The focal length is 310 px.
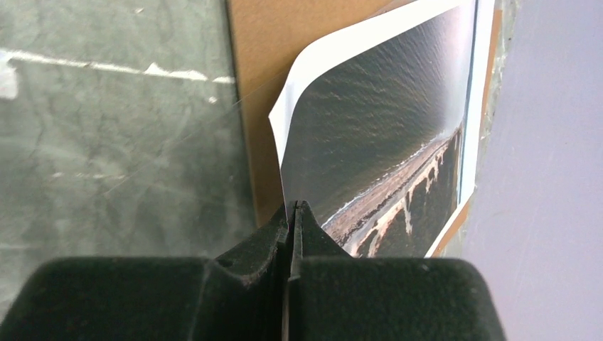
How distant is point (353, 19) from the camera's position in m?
0.18

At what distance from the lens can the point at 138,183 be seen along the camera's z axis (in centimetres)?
11.3

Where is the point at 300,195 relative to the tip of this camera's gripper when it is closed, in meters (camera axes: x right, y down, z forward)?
(0.002, -0.004, 0.025)

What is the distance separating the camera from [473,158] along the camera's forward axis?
441 mm

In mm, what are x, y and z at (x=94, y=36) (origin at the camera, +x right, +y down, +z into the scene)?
(-65, -40, 93)

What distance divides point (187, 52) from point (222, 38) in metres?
0.02

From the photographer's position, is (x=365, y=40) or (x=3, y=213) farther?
(x=365, y=40)

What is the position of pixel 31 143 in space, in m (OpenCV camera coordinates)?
(-0.080, -0.008, 0.088)

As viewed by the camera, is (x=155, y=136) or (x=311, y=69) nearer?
(x=155, y=136)

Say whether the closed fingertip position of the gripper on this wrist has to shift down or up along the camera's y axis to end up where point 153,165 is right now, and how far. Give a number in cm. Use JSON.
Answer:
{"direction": "up", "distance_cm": 2.0}

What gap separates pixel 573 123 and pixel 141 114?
55.2 cm

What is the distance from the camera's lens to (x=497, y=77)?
464 millimetres

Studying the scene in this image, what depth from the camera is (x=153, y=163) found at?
115 mm

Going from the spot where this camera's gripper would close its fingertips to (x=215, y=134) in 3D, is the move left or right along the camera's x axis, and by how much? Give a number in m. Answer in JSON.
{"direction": "left", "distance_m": 0.033}

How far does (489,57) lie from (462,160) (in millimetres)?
136

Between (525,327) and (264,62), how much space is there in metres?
0.61

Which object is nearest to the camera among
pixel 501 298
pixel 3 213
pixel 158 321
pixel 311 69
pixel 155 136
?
pixel 158 321

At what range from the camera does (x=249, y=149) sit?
5.72 inches

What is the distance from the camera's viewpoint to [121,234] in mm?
112

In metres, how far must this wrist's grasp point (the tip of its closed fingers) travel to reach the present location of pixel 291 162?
0.03

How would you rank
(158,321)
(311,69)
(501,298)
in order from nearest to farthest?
1. (158,321)
2. (311,69)
3. (501,298)

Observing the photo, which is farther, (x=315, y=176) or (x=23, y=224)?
(x=315, y=176)

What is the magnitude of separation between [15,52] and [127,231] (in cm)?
6.4

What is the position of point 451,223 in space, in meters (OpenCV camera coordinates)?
(0.209, 0.078, 0.443)

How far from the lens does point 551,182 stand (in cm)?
46.0

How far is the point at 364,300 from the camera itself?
31 mm

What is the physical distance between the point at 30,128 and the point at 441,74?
297 millimetres
